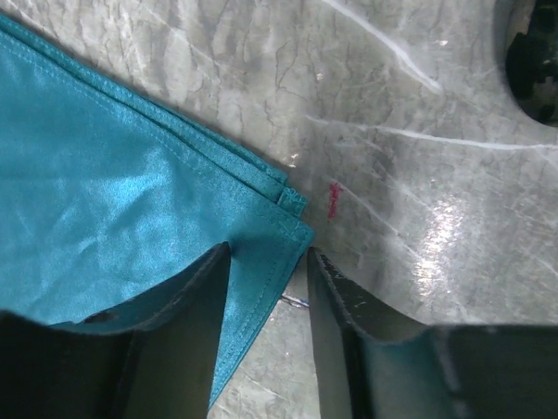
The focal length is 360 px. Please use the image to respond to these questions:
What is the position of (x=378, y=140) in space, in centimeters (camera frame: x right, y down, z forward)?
(3.8, -2.6, 13.7)

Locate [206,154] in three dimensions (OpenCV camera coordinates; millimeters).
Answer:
(-30, -23, 150)

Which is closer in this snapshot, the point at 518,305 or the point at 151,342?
the point at 151,342

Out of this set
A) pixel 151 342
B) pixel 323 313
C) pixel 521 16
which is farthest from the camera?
pixel 521 16

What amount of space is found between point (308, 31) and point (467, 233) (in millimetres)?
97

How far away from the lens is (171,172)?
6.19 inches

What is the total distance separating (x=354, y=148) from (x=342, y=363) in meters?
0.095

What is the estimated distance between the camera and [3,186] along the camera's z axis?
185 millimetres

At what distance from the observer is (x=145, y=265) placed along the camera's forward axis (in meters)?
0.172

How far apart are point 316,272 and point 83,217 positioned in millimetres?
124

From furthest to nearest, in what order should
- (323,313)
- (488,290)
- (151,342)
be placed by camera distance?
(488,290) > (323,313) > (151,342)

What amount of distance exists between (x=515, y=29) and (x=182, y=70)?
0.403ft

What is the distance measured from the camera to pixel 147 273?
173mm

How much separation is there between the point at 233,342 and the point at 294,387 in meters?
0.036

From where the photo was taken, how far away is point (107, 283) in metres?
0.180

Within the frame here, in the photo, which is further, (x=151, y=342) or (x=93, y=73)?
(x=93, y=73)

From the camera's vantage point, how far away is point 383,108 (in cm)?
13.4

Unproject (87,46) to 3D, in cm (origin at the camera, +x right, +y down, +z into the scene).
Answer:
(-8.5, -7.2, 16.0)

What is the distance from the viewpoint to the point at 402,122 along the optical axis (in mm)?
134

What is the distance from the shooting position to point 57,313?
7.61 inches

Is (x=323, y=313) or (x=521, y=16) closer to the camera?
(x=323, y=313)

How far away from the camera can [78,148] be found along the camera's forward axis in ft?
0.551

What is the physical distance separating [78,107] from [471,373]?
0.181 metres
